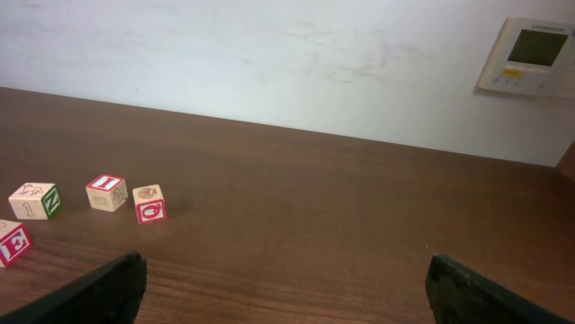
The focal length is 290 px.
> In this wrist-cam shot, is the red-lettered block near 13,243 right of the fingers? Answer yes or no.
No.
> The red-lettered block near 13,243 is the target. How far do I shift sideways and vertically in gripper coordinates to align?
10.0 inches left, 4.4 inches down.
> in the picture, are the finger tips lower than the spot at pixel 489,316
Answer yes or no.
No.
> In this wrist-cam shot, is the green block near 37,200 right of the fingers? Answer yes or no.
No.
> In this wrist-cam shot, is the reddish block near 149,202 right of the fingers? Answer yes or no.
No.
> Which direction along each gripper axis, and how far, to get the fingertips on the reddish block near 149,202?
6.0 inches left, 4.2 inches down, 8.0 inches forward.
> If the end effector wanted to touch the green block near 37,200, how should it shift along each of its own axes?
10.4 inches left, 3.7 inches down, 7.4 inches forward.
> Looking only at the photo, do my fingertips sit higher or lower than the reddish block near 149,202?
Lower.
